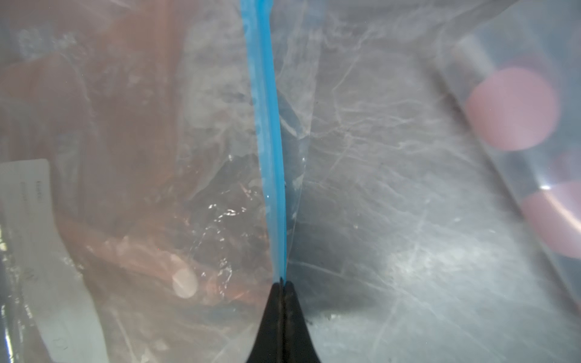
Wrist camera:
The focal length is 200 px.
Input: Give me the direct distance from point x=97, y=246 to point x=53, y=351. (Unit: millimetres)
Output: Approximately 105 mm.
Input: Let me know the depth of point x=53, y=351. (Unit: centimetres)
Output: 16.3 cm, roughly.
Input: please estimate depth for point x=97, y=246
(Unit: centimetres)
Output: Looks like 14.0 cm.
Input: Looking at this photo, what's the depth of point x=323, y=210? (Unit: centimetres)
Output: I'd say 10.3 cm.
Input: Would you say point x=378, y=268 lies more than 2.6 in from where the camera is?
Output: yes
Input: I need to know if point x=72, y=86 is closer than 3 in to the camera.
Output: no
